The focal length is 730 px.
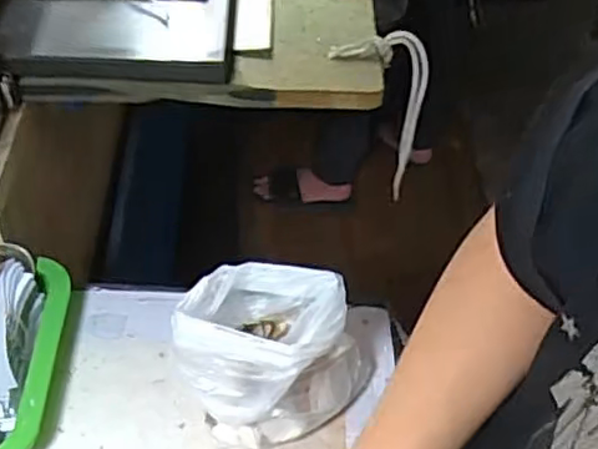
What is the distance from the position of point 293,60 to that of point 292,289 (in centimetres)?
23.3

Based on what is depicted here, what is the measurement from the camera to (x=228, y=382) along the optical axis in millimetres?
478

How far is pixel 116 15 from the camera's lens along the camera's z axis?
677 mm

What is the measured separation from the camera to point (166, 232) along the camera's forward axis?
183.4 centimetres

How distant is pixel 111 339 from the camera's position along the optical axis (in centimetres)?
61.3

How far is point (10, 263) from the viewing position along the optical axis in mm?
590

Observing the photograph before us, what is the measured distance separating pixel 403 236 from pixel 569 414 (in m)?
1.659

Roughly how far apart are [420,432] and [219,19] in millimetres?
430

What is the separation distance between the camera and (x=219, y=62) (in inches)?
24.66

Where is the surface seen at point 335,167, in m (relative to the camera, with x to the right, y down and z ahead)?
(0.084, -0.132, 1.829)

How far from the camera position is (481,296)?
42.4cm

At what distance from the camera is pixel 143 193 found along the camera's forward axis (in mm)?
1751

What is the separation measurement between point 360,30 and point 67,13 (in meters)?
0.267

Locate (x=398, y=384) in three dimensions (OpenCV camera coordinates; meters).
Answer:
(0.060, 0.099, 0.444)

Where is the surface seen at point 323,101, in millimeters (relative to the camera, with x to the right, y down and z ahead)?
(19, -104, 660)

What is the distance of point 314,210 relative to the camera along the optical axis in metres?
1.908
